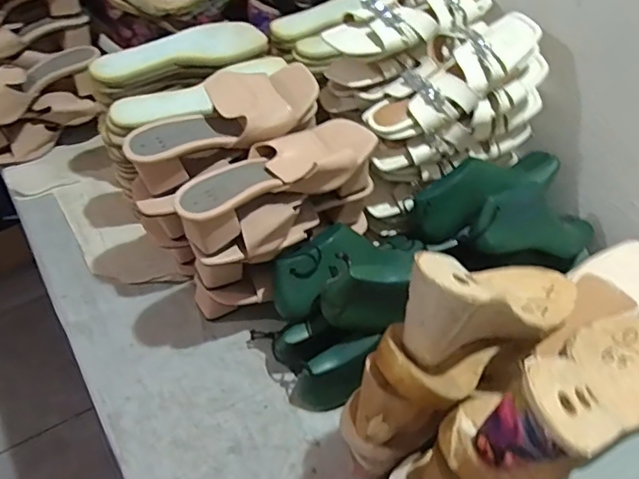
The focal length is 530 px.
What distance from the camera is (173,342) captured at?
26.71 inches

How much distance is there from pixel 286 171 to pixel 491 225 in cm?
26.8

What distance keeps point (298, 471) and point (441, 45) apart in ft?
1.834

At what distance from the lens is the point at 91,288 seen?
71.2 cm

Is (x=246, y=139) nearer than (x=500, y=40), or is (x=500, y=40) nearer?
(x=246, y=139)

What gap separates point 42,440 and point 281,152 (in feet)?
3.543

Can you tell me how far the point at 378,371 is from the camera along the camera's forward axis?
435mm

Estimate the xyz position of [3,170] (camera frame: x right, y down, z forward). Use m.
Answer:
(-0.489, -0.107, 0.817)

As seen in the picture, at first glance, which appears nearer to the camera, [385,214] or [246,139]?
[246,139]

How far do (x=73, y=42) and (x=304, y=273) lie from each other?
0.573 m

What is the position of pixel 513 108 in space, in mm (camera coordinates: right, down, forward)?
(254, -171, 692)

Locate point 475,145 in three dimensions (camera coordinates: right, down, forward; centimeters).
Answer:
(21.4, -13.0, 72.4)

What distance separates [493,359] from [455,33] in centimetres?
42.1

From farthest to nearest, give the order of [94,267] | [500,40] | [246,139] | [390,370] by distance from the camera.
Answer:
[94,267] → [500,40] → [246,139] → [390,370]

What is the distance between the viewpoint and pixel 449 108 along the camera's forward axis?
63.8 cm

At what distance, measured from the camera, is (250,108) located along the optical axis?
591 millimetres

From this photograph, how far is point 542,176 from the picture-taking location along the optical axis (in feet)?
2.442

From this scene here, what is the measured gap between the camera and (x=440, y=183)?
2.322ft

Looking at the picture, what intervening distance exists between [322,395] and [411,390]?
236 millimetres

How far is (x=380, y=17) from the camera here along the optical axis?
67.1cm

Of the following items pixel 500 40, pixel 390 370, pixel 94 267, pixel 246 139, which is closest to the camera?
pixel 390 370

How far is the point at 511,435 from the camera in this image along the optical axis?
342mm
